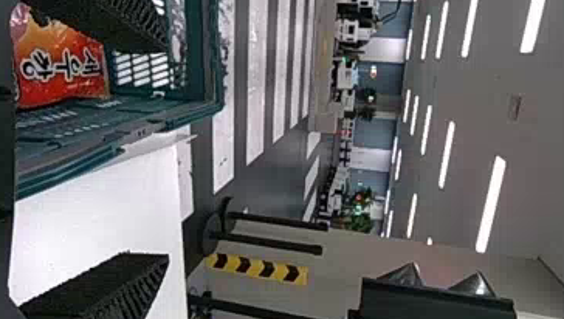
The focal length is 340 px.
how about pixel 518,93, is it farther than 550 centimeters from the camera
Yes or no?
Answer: no
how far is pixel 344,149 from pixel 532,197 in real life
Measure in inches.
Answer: 351.5
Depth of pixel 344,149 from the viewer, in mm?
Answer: 11916
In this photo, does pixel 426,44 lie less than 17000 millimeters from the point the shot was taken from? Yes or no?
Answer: yes
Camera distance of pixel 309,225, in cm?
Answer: 284.0
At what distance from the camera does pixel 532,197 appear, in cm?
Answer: 301.9
